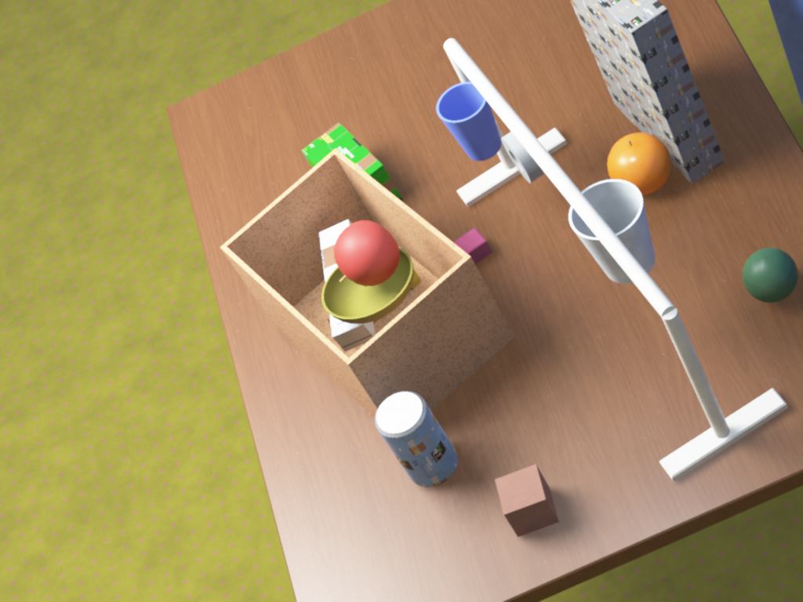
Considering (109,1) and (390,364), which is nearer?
(390,364)

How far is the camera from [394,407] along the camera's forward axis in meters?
2.49

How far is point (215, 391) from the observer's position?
11.916ft

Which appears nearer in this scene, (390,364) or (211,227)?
(390,364)

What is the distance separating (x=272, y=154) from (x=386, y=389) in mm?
585

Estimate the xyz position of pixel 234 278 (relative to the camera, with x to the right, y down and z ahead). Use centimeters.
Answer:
(-23.2, -3.1, 289.1)

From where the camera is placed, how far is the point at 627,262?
230.8 centimetres

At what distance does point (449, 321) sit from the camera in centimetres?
256.2

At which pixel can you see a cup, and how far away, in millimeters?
(470, 121), 2617 millimeters

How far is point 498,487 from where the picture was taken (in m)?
2.45

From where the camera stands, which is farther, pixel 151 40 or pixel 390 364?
pixel 151 40

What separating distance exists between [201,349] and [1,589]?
21.50 inches

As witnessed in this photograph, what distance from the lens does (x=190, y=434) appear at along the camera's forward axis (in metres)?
3.59

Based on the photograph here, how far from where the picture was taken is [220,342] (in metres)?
3.70

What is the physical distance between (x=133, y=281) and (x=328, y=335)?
118.3cm

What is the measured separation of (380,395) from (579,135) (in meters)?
0.51

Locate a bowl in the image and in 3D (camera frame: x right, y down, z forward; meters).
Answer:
[367,299], at (-0.043, -0.002, 2.630)

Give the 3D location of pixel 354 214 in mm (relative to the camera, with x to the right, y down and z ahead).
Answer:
(-63, -117, 2795)

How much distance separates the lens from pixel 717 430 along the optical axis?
2.42 meters
